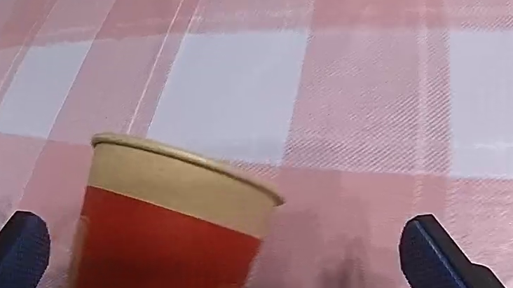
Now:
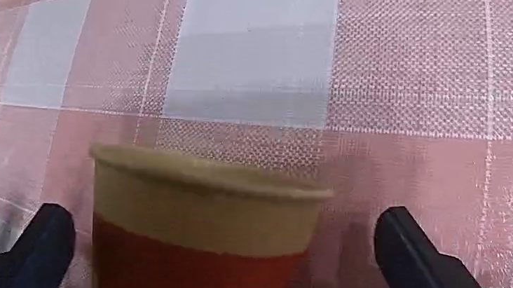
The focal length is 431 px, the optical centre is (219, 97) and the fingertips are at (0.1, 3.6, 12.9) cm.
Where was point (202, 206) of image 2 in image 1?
[185, 172]
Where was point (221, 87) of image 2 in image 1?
[196, 129]
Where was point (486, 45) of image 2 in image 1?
[419, 103]
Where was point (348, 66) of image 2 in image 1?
[304, 117]
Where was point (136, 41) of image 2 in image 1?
[125, 88]
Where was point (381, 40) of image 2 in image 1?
[333, 97]
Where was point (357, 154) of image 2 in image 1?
[306, 185]
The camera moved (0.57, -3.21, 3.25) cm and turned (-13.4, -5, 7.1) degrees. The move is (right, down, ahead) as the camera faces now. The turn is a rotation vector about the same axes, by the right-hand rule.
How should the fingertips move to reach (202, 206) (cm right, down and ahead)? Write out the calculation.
In image 1: (185, 172)
Lens distortion: small
With the camera's turn undone = (185, 172) rotated by (13.4, 5, -7.1) degrees = (226, 72)
Disparity in y = 72 - 206 = -134 px
Pixels from centre = 72 - 97 = -25 px
Depth = (focal length * move down - pixels from centre * move ahead) / disparity = (431 * (-3.21) - (-25) * 3.25) / (-134) = (-1383.51 - (-81.25)) / (-134) = -1302.26 / (-134) = 9.7 cm
Right of the camera = (x - centre x) * depth / focal length = (202 - 219) * 9.7 / 431 = -0.4 cm
Down from the camera = (y - centre y) * depth / focal length = (206 - 97) * 9.7 / 431 = 2.5 cm
From the fingertips = (right, down, depth) - fingertips = (-0.4, 2.5, 9.7) - (0.1, 3.6, 12.9) = (-0.5, -1.1, -3.2) cm
Between the fingers? no
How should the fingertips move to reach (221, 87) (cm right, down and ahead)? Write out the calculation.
In image 1: (196, 129)
Lens distortion: small
With the camera's turn undone = (196, 129) rotated by (13.4, 5, -7.1) degrees = (232, 28)
Disparity in y = 28 - 87 = -59 px
Pixels from centre = 28 - 97 = -69 px
Depth = (focal length * move down - pixels from centre * move ahead) / disparity = (431 * (-3.21) - (-69) * 3.25) / (-59) = (-1383.51 - (-224.25)) / (-59) = -1159.26 / (-59) = 19.6 cm
Right of the camera = (x - centre x) * depth / focal length = (221 - 219) * 19.6 / 431 = 0.1 cm
Down from the camera = (y - centre y) * depth / focal length = (87 - 97) * 19.6 / 431 = -0.5 cm
From the fingertips = (right, down, depth) - fingertips = (0.1, -0.5, 19.6) - (0.1, 3.6, 12.9) = (0.0, -4.1, 6.7) cm
Between the fingers? no
